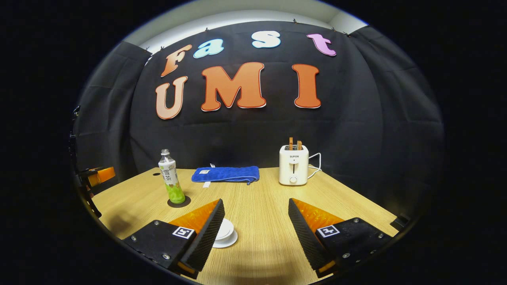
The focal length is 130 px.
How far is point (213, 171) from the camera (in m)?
0.67
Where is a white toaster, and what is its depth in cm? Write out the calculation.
Location: (293, 168)
Opposite edges: (279, 164), (308, 165)
Size in pixels = √((308 − 279)² + (165 − 164)²) = 29 px
Actual size ≈ 12.7 cm
Distance = focal length × actual size ÷ size in pixels = 130 × 12.7 ÷ 29 = 56.9 cm
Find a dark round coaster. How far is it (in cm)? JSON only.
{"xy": [185, 203], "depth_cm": 38.4}
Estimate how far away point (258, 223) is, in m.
0.30
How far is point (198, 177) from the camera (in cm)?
62.1
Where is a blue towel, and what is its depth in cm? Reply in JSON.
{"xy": [233, 174], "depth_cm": 62.8}
